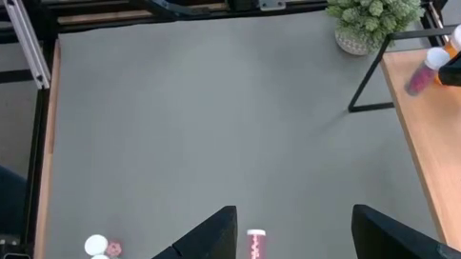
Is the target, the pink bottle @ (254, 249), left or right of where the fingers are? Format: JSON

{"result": "left"}

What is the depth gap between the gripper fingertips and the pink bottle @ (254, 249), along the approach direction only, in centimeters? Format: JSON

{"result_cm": 29.1}

